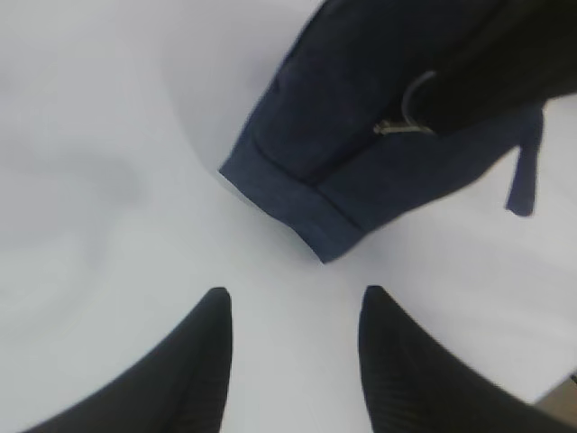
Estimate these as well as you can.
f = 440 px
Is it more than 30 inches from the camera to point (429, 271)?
Nope
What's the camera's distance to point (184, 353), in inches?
3.3 inches
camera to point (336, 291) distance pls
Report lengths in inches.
13.5 inches
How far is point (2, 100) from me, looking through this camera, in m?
0.355 metres
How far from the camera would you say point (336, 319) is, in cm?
33.5 centimetres
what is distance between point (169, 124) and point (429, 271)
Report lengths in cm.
24.6 centimetres
